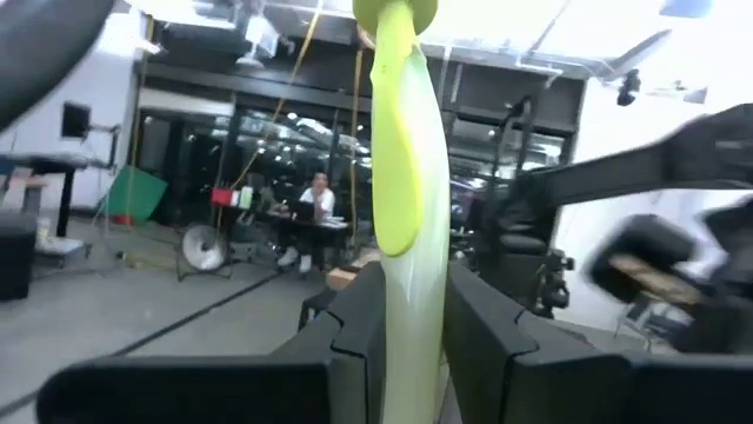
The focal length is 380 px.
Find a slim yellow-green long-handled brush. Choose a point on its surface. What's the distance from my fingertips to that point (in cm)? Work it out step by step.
Where the fingertips would meet: at (414, 282), depth ≈ 11.0 cm
Slim yellow-green long-handled brush: at (408, 147), depth ≈ 9.7 cm
Forward = object depth - fingertip depth = 9.7 - 11.0 = -1.3 cm
Right of the fingertips ≈ -0.2 cm
Down from the fingertips ≈ -3.6 cm
Total distance = √(forward² + right² + down²) = √((-1.3)² + (-0.2)² + (-3.6)²) = 3.8 cm
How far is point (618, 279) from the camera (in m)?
0.26
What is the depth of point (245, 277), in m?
4.02
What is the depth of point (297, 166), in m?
4.62
